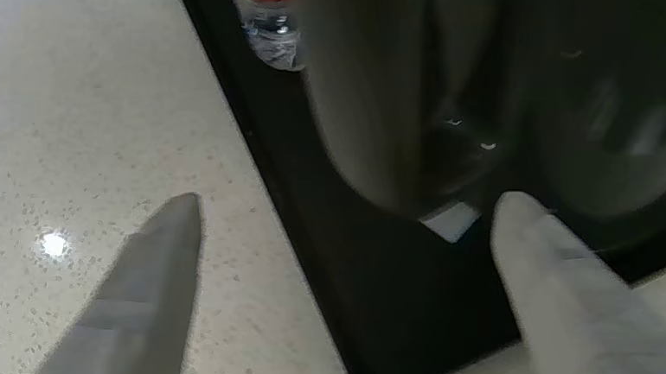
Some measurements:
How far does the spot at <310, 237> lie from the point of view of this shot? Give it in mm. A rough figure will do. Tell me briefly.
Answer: That's 317 mm.
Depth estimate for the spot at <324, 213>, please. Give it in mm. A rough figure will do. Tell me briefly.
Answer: 323 mm.
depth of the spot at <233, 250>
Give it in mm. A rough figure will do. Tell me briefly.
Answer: Roughly 324 mm from the viewpoint.
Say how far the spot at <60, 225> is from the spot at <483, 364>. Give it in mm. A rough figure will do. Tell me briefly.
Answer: They're about 271 mm apart.
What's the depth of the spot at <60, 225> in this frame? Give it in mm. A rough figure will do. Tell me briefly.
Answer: About 354 mm from the camera.
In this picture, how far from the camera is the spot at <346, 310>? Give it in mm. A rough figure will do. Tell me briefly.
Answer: About 292 mm.
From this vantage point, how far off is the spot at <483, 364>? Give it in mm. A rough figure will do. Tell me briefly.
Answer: It's about 272 mm away.
